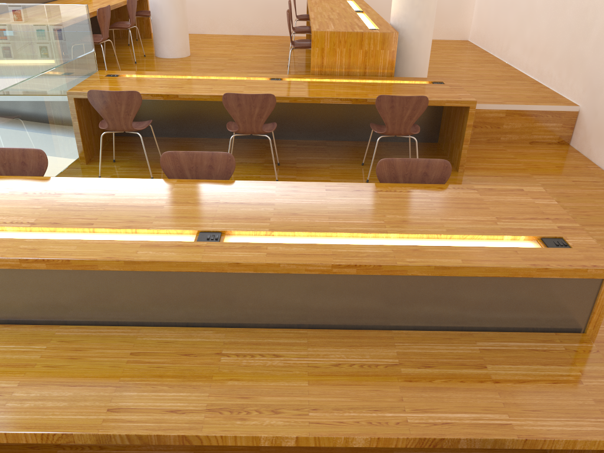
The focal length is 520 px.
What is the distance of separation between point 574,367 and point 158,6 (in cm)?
582

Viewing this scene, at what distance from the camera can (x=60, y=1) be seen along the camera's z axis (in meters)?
6.12

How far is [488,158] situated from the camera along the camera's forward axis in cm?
466

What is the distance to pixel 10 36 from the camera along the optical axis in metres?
4.51

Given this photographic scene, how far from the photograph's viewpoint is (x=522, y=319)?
2112mm

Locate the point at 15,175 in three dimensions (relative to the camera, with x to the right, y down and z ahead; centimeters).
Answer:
(-151, -27, 275)

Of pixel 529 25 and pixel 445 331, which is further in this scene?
pixel 529 25

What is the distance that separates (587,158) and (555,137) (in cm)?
41

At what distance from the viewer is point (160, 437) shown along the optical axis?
65.0 inches

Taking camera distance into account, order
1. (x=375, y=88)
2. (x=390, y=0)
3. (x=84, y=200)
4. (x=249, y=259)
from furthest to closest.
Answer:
(x=390, y=0) > (x=375, y=88) > (x=84, y=200) > (x=249, y=259)

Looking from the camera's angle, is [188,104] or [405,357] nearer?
[405,357]

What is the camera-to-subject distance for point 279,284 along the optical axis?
2023 mm

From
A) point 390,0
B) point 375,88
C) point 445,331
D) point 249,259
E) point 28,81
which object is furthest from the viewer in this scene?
point 390,0

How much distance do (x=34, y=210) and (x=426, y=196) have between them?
178 cm

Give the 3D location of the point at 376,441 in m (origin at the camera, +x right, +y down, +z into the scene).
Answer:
(0.24, 0.68, 1.67)

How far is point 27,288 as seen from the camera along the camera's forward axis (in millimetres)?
2028

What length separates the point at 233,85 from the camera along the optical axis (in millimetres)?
4307

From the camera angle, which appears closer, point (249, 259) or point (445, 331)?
point (249, 259)

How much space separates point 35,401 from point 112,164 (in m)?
2.89

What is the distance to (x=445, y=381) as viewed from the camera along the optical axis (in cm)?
187

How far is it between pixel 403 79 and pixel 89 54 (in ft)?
9.01

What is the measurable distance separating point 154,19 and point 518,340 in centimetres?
568

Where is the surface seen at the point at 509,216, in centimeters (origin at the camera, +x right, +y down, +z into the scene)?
(93, -4, 234)
